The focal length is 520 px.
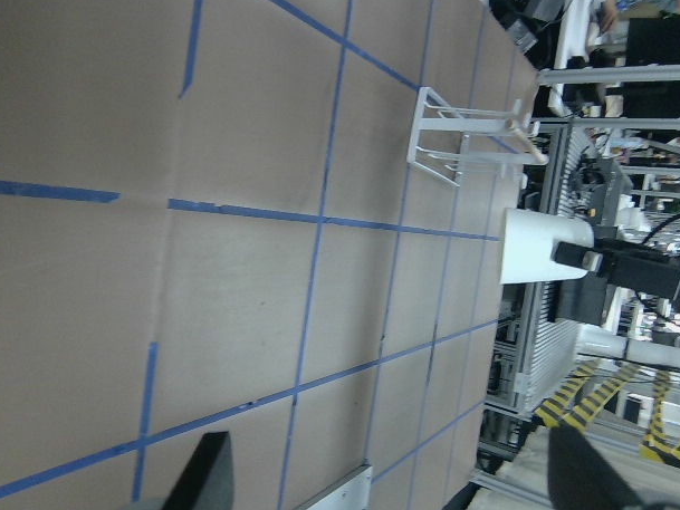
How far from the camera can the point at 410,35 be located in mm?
832

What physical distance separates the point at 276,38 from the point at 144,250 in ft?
0.93

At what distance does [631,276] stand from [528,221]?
10.2 cm

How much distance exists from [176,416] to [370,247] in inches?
15.78

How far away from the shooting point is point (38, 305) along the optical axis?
41.2cm

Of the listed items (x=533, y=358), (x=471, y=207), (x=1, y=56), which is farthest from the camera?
(x=533, y=358)

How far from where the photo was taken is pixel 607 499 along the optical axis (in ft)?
0.36

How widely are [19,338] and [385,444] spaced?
2.442 feet

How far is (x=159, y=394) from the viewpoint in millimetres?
525

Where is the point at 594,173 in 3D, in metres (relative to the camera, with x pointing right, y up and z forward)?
(1.048, 0.336, 2.116)

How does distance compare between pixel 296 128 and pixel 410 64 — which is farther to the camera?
pixel 410 64

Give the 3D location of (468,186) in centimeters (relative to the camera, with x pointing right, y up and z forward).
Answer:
(28.6, 15.2, 114.9)

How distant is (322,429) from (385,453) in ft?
0.88

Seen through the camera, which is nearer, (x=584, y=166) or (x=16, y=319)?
(x=16, y=319)

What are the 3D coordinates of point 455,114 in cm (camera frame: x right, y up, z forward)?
(22.2, 27.2, 99.6)

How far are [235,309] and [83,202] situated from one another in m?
0.22

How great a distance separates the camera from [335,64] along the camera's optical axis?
681 mm

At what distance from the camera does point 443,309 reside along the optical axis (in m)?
1.14

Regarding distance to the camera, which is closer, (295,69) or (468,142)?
(295,69)

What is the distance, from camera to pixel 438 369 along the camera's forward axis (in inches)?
45.84

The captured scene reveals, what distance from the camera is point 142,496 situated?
1.728 feet

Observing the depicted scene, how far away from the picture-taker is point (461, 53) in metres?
1.00

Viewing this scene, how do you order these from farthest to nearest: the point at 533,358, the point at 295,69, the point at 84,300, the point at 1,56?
the point at 533,358 → the point at 295,69 → the point at 84,300 → the point at 1,56
